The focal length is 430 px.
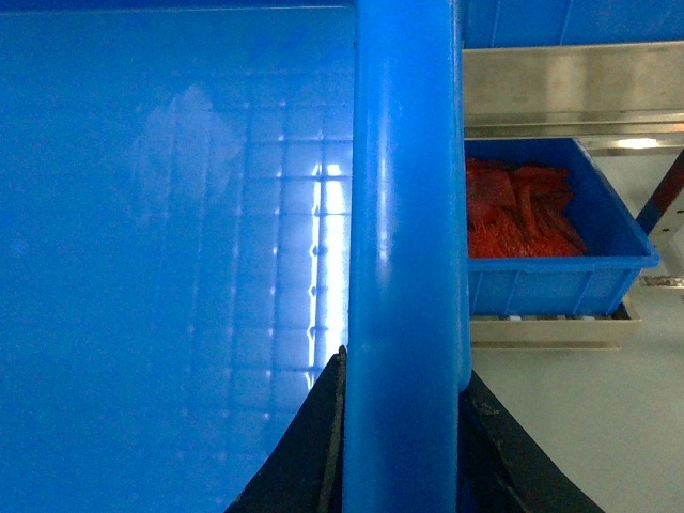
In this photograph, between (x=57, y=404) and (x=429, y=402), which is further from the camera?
(x=57, y=404)

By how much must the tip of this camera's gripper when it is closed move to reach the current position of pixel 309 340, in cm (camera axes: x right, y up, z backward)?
(-3.0, -1.6, -11.9)

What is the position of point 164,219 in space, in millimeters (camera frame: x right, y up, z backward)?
(-105, 25, -241)

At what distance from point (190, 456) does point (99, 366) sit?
0.07 meters

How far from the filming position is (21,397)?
22.6 cm

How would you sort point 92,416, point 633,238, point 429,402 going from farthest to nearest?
1. point 633,238
2. point 92,416
3. point 429,402

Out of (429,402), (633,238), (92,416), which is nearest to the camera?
(429,402)

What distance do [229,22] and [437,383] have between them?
0.27 m

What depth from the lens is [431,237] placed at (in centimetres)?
6.9

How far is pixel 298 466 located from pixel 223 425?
0.16 metres

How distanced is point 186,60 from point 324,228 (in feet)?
0.45

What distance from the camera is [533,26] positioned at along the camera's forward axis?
1.404ft

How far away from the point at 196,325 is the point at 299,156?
4.32 inches

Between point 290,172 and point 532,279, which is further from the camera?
point 532,279

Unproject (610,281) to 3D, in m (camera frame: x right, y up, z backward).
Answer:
(0.500, -0.034, -0.819)

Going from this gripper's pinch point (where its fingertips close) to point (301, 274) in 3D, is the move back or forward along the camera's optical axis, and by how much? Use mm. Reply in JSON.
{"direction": "forward", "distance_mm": 130}

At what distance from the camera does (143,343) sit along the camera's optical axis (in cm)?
22.9

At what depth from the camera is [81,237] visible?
0.793 ft

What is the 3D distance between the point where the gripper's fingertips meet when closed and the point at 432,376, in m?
0.04

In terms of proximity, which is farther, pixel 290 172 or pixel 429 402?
pixel 290 172

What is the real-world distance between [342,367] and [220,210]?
181 mm

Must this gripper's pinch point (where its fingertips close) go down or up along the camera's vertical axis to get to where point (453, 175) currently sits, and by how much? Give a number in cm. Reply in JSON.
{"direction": "up", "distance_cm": 3.8}

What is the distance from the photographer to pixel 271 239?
0.794 ft

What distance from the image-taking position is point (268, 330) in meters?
0.23

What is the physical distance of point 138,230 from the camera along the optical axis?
240 millimetres

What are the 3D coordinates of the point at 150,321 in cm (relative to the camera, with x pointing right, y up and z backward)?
(-10.8, -3.1, -23.1)

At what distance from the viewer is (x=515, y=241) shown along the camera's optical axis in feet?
2.96
